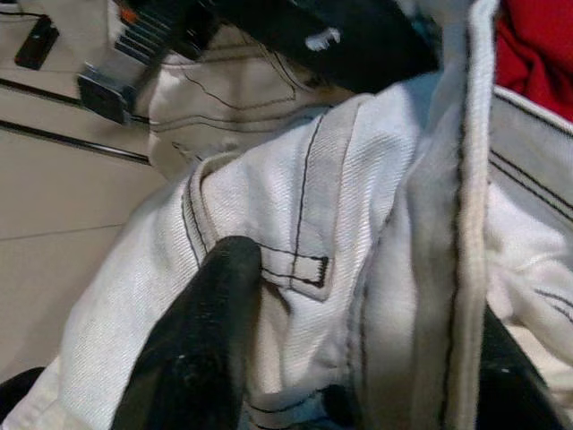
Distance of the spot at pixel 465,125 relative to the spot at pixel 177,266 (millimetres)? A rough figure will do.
84

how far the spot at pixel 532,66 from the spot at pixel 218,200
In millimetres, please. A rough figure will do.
229

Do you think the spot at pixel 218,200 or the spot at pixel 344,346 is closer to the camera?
spot at pixel 344,346

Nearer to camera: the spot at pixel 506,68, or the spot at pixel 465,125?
spot at pixel 465,125

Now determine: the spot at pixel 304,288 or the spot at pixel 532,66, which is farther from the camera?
spot at pixel 532,66

